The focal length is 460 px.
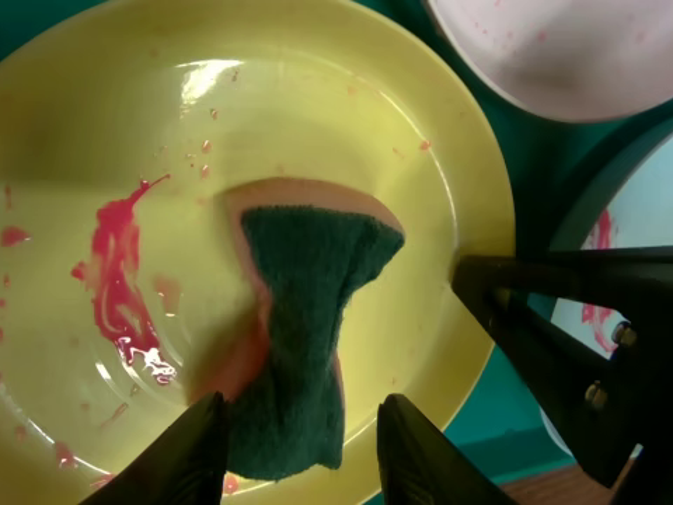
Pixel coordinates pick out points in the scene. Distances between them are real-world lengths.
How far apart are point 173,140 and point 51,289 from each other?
0.057m

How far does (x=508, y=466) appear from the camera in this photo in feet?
0.767

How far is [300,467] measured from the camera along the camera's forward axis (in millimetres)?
144

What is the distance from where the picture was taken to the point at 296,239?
0.126m

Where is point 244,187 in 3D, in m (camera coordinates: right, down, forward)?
(-0.029, -0.021, 0.143)

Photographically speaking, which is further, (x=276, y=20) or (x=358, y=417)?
(x=358, y=417)

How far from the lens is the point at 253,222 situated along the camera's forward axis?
0.409 feet

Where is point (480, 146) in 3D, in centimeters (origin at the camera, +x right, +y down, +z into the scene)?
(4.8, -3.5, 15.6)

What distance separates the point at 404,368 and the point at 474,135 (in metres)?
0.099

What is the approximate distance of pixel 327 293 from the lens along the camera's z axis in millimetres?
129

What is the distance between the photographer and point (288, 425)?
0.450 feet

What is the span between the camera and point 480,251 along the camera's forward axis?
180mm

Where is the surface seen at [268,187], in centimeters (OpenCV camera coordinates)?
(-2.2, -2.1, 14.5)

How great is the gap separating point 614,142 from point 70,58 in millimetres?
210

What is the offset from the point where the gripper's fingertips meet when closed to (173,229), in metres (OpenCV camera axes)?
(-0.043, -0.041, 0.044)

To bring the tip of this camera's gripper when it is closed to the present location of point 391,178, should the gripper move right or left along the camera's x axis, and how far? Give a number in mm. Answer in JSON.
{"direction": "right", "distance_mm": 27}

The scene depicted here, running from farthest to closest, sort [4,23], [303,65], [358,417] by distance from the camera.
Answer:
[358,417]
[303,65]
[4,23]

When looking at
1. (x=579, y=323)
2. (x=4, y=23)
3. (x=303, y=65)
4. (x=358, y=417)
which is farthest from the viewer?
(x=579, y=323)

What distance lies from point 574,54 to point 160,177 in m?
0.157

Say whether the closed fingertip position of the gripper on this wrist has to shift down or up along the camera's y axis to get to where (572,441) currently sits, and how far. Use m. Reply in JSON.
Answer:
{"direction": "down", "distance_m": 0.026}

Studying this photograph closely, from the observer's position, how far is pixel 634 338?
0.134m

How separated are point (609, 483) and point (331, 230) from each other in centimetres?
11.2

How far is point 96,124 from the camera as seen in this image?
0.392 feet

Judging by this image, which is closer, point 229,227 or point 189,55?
point 189,55

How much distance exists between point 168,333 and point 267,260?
0.163ft

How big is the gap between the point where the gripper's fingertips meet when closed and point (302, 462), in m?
0.058

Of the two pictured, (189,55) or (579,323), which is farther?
(579,323)
